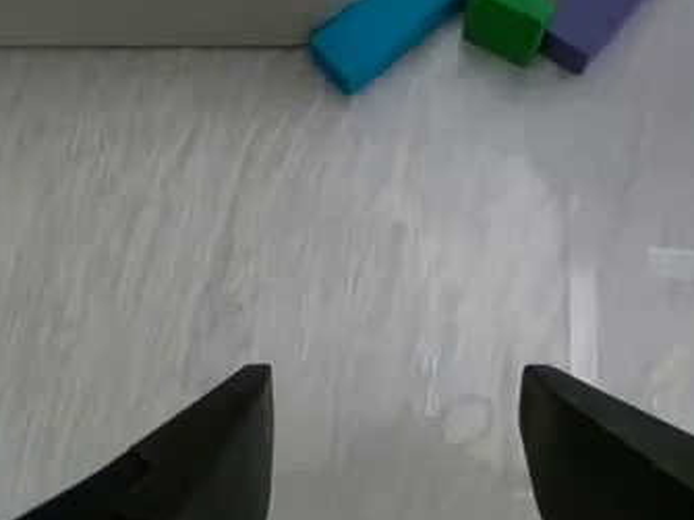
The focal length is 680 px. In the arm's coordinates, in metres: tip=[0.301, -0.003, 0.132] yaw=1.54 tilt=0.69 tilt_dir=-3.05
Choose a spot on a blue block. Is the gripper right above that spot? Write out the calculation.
Blue block: at (398, 9)
Going straight down, the gripper lands at: (395, 458)
Error right in the image: about 0.006 m
Error up in the image: about 0.167 m
Image right, in the arm's axes = (cos(yaw), sin(yaw)) = (cos(1.54), sin(1.54)) = (0.031, 1.000)
Image up, in the arm's axes = (-sin(yaw), cos(yaw)) = (-1.000, 0.031)
Move = error right * image right + error up * image up = 0.006 * (0.031, 1.000) + 0.167 * (-1.000, 0.031) = (-0.167, 0.011) m
Goal = tip + move = (0.301, -0.003) + (-0.167, 0.011) = (0.134, 0.008) m
Distance to move = sqrt((-0.167)^2 + 0.011^2) = 0.167 m
Lined up (within 0.02 m)? 0.167 >= 0.02, so no
